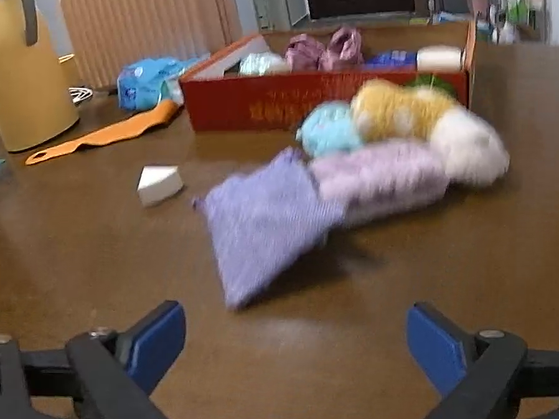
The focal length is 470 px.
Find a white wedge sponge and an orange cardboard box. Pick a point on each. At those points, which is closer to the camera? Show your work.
White wedge sponge: at (158, 184), depth: about 42.0 cm
Orange cardboard box: at (234, 106), depth: about 51.2 cm
Depths: 42.0 < 51.2
Closer to the camera: white wedge sponge
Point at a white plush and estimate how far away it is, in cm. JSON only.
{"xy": [474, 141], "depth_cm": 33.3}
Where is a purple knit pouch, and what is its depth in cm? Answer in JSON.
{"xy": [266, 228], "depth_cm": 29.9}
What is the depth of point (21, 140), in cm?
64.4
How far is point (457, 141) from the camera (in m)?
0.341
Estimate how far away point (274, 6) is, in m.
3.980
